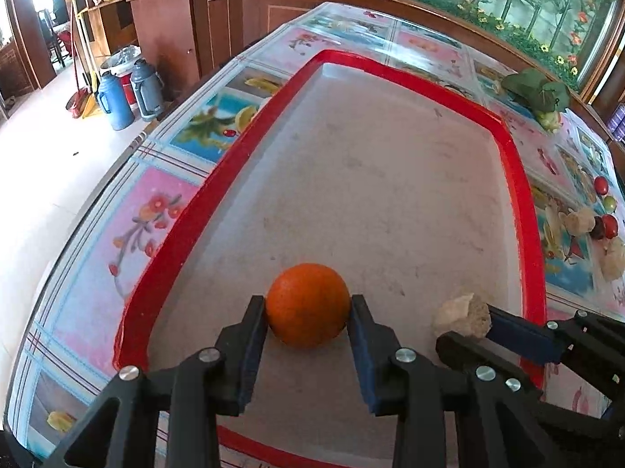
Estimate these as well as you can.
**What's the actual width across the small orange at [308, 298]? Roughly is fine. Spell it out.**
three centimetres

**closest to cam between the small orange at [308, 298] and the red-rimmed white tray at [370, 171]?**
the small orange

